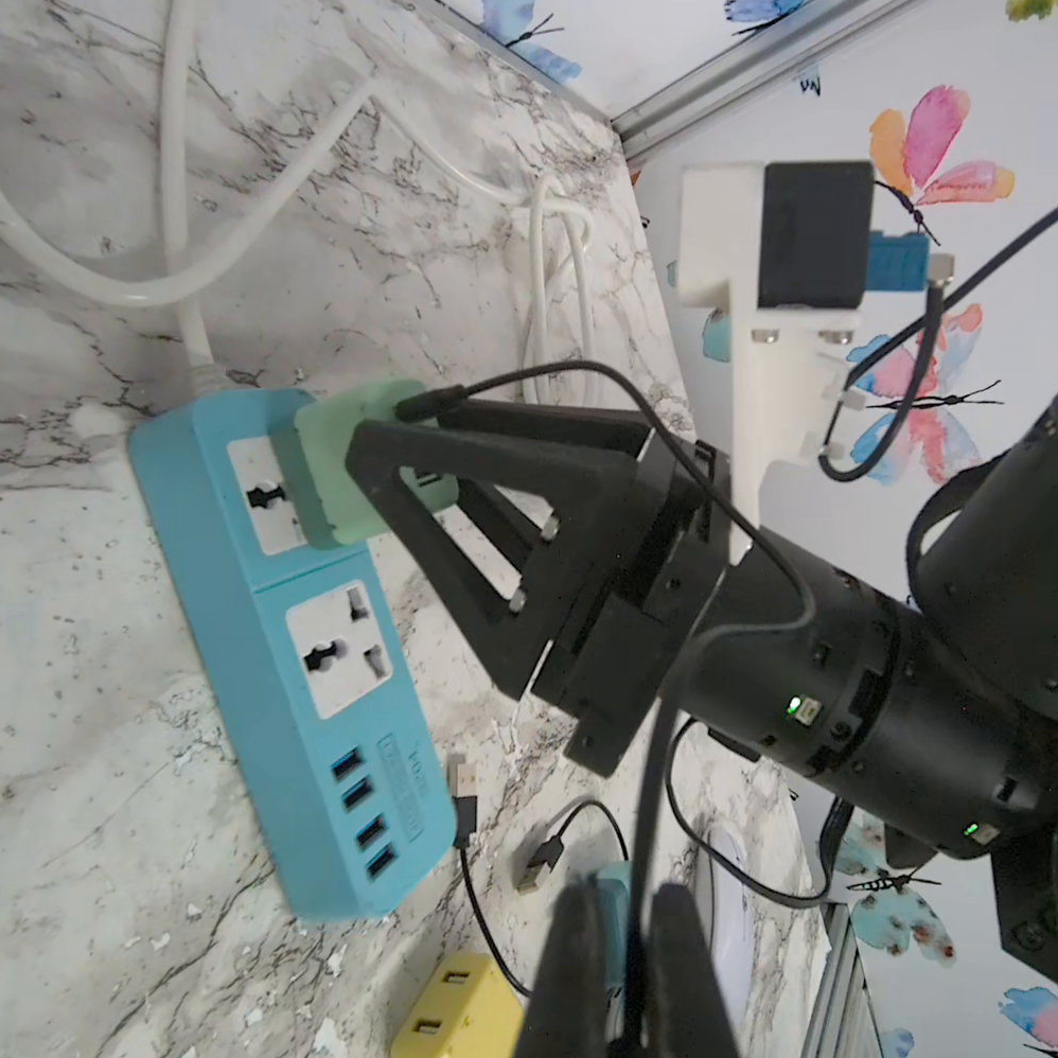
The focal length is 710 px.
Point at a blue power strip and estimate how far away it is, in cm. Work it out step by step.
Position in the image: (287, 611)
Endpoints: (210, 395), (393, 908)
Apparent span = √((393 - 210)² + (908 - 395)²) = 545 px
Physical span ≈ 15.8 cm
Depth = focal length × physical span / apparent span = 710 × 15.8 / 545 = 20.6 cm
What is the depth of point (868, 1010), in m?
0.710
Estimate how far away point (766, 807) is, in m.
0.603
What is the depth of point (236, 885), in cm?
21.8
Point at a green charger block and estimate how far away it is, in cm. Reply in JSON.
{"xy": [336, 513], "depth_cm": 21.2}
